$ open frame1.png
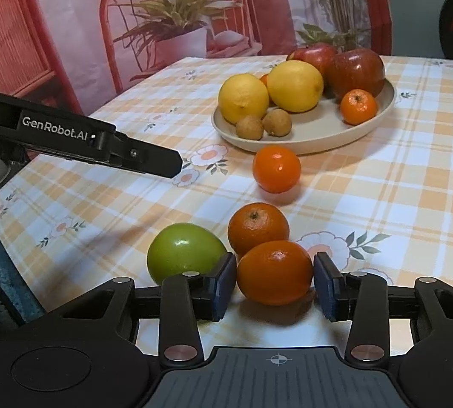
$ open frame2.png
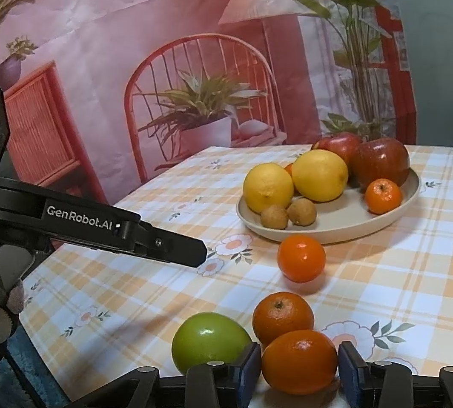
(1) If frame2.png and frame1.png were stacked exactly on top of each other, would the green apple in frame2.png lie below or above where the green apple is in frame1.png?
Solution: Below
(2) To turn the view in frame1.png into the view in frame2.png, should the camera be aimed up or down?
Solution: Up
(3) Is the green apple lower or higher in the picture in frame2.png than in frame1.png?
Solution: Lower
